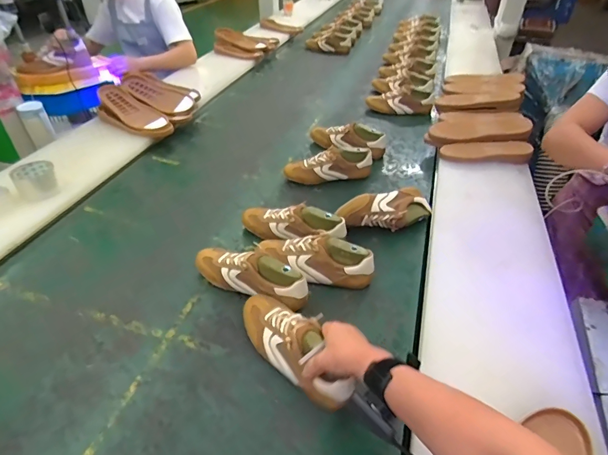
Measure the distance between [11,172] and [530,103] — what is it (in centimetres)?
175.6

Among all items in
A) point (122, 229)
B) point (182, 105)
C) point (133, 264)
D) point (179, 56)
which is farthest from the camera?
point (179, 56)

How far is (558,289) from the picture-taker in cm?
72.6

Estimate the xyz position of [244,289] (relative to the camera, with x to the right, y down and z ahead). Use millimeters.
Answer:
(-115, 120, 752)

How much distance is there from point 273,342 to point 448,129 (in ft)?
3.368

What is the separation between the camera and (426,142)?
1223mm

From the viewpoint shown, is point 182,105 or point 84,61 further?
point 84,61

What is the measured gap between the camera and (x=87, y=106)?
1.329 metres

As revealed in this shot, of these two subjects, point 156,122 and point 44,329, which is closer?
point 44,329

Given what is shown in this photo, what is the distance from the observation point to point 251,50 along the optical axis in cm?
192.7

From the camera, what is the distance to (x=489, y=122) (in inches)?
50.76

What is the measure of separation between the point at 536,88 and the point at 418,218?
100.5 cm

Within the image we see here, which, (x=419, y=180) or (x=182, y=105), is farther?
(x=182, y=105)

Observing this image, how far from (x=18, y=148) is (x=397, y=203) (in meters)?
1.223

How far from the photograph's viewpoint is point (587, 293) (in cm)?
100.8

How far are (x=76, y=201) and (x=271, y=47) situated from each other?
57.11 inches

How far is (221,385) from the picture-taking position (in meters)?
0.632

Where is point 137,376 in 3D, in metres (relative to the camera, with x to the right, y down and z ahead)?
(-0.274, 0.246, 0.638)

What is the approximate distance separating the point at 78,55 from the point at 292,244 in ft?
4.254

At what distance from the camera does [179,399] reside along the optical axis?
0.611m

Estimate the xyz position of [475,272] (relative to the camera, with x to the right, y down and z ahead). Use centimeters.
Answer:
(33.2, 8.7, 75.1)

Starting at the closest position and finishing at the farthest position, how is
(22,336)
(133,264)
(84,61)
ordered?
1. (22,336)
2. (133,264)
3. (84,61)

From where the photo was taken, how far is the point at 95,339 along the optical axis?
700 mm
